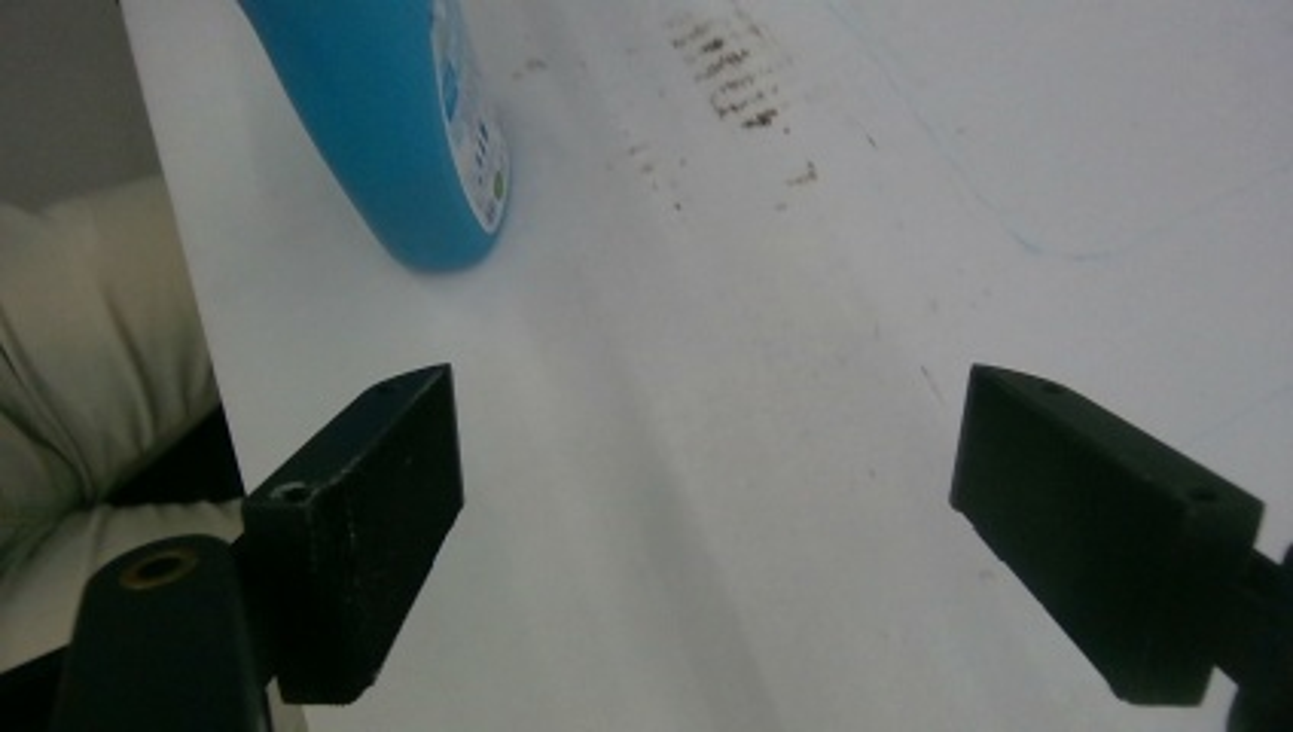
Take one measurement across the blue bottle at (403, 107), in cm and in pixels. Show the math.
True size ~ 5.5 cm
Edges: (321, 151), (475, 71)
Apparent size = sqrt((475 - 321)**2 + (151 - 71)**2) = 174 px
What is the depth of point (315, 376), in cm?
24.4
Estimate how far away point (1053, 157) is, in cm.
27.3
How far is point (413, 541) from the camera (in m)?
0.084
